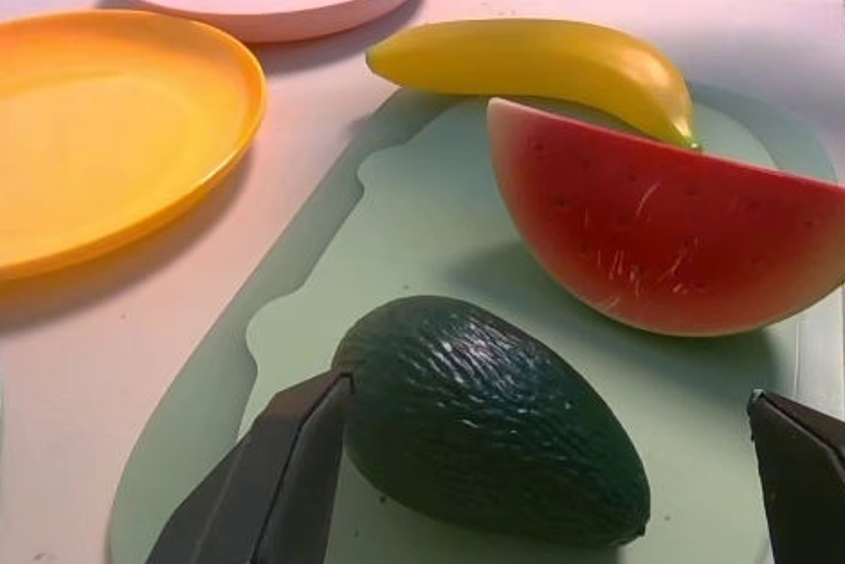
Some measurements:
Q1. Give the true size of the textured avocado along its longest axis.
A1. about 86 mm

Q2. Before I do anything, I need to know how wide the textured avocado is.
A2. about 49 mm

